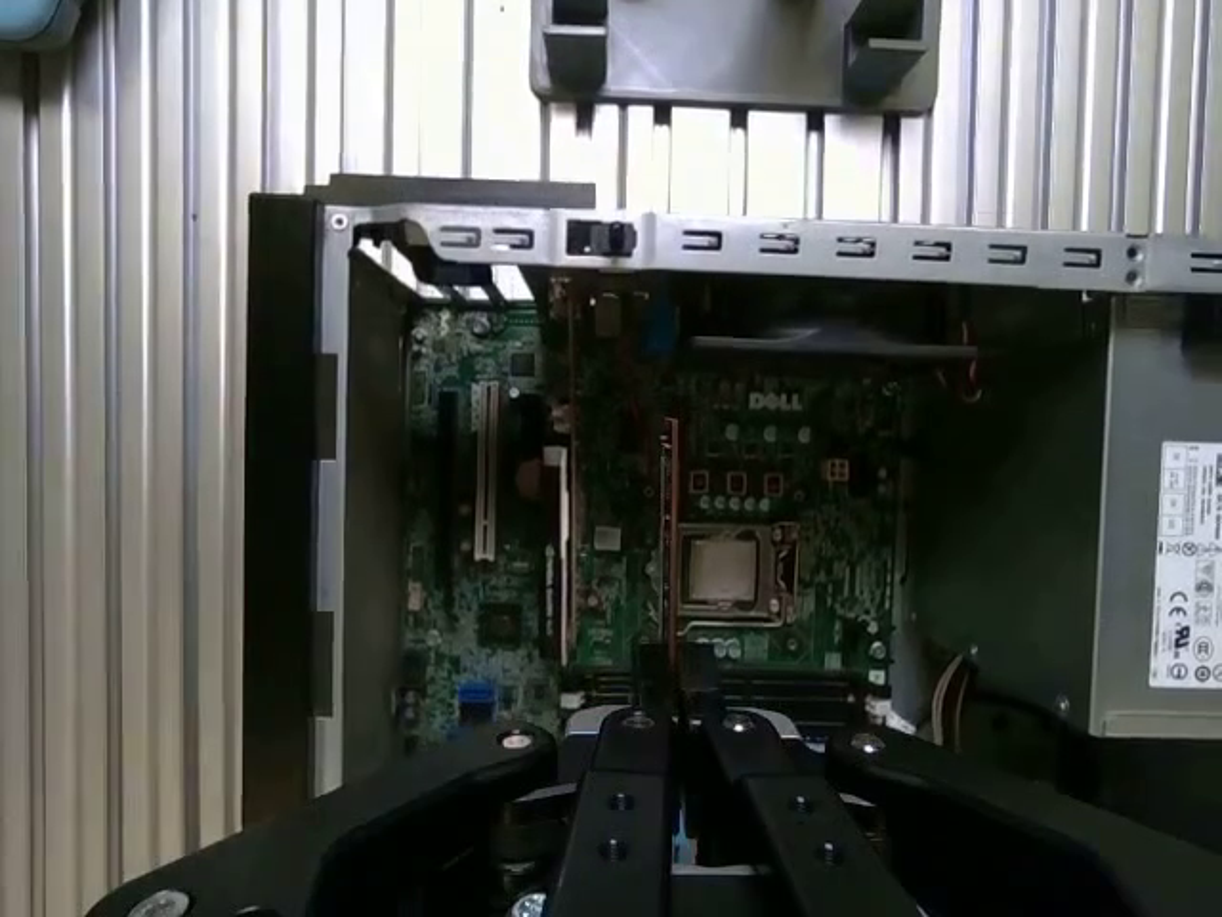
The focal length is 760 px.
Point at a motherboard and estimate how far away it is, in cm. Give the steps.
Location: (621, 488)
Edge pixels: (410, 508), (898, 529)
Span in the image = √((898 - 410)² + (529 - 508)²) = 488 px
Physical span ≈ 24.5 cm
Distance = focal length · physical span / span in the image = 760 · 24.5 / 488 = 38.2 cm
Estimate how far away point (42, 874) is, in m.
0.39
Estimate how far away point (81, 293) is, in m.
0.38
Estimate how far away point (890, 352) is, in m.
0.23
